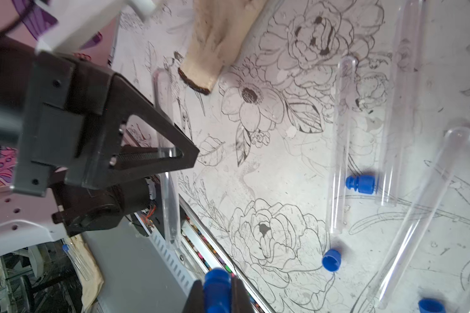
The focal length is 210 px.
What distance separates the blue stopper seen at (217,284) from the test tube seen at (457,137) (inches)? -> 7.7 inches
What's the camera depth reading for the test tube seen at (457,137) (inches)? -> 6.0 inches
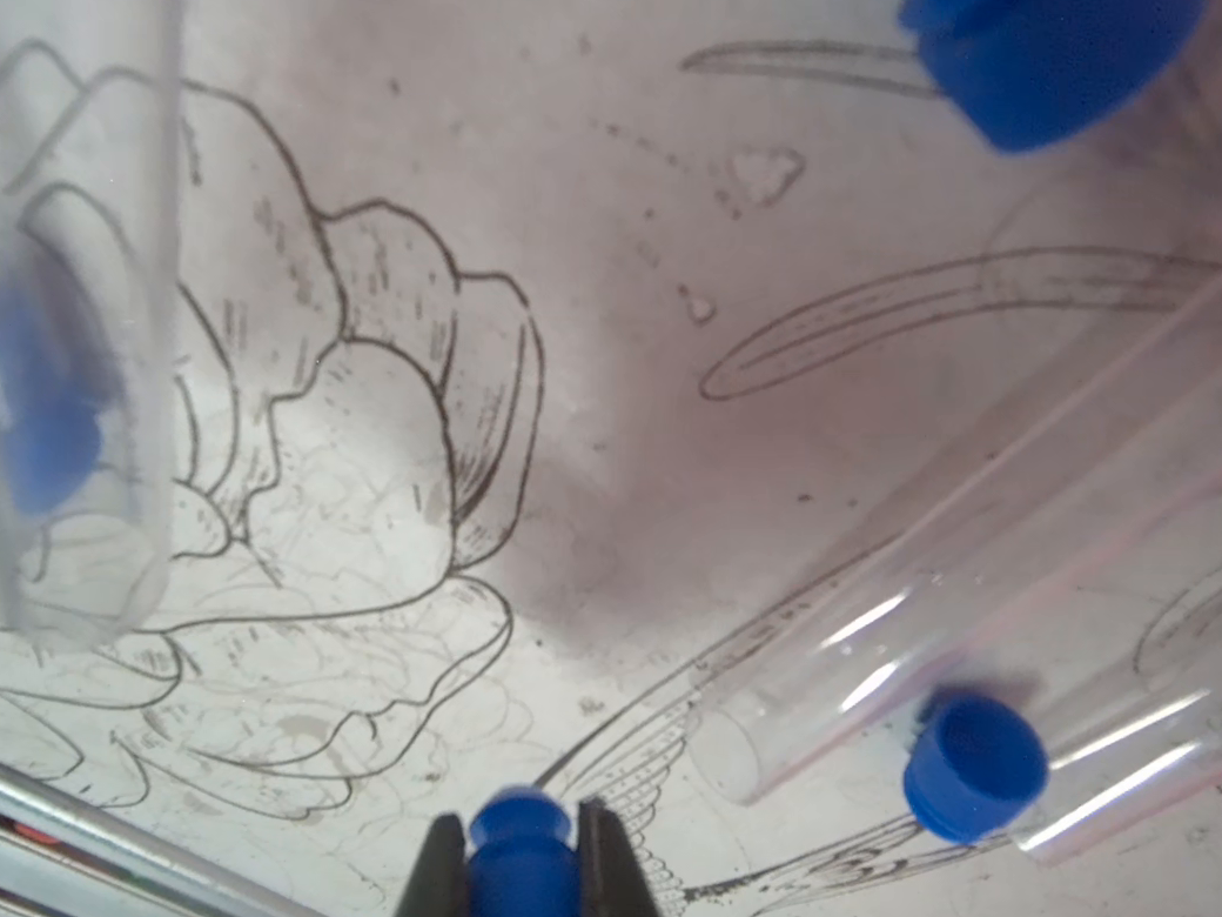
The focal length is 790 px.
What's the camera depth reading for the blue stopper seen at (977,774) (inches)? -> 4.5 inches
